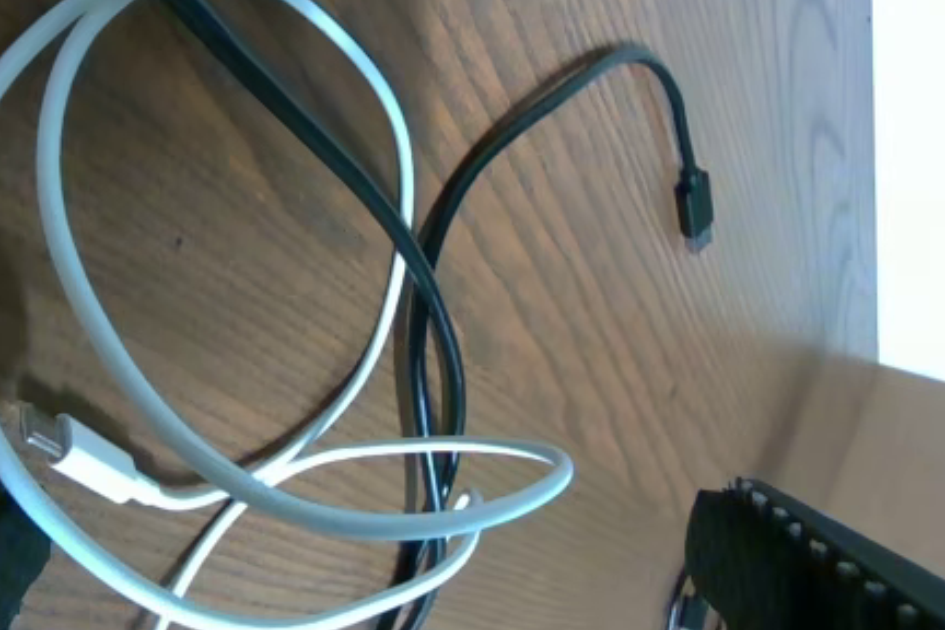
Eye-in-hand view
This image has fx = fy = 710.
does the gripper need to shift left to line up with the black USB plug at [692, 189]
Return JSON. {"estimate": false}
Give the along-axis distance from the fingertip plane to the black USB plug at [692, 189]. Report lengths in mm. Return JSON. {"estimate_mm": 202}
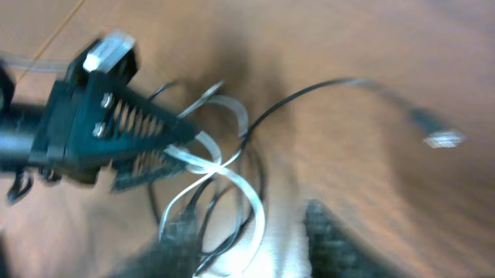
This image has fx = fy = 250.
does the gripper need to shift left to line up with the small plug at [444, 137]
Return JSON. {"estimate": false}
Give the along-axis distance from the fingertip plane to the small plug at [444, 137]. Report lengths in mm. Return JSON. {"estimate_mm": 129}
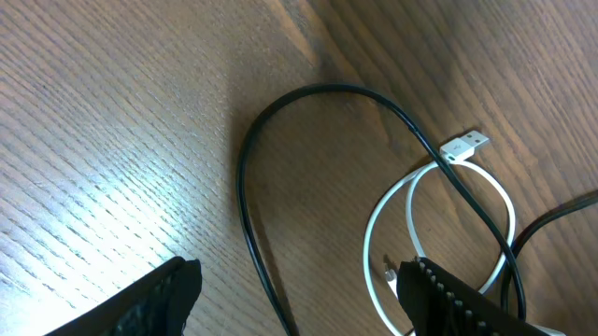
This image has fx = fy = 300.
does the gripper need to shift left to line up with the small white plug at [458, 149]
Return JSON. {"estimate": false}
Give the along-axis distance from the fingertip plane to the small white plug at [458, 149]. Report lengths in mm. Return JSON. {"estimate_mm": 97}
